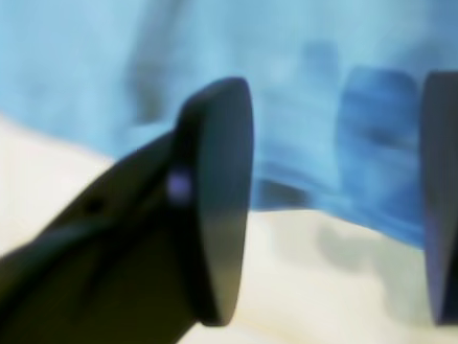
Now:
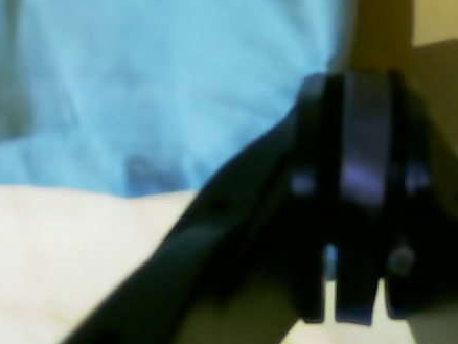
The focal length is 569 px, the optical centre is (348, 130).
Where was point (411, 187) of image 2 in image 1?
on the gripper
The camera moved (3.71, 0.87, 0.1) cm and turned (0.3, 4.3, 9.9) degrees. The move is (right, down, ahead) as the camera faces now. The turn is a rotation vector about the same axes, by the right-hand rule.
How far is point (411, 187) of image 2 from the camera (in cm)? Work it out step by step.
In image 1: it moves with the camera, so can't triangulate
Depth ≈ 9.2 cm
